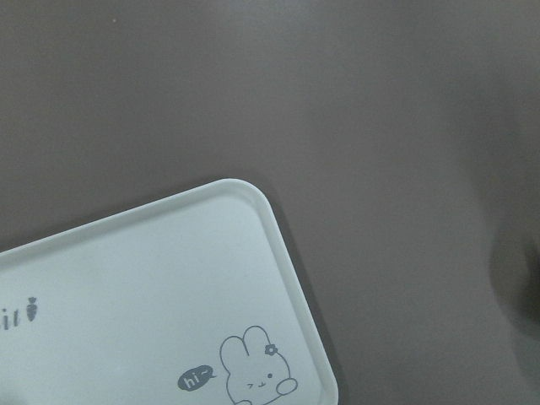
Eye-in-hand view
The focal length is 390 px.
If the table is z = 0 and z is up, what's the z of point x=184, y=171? Its height is 0.000 metres.
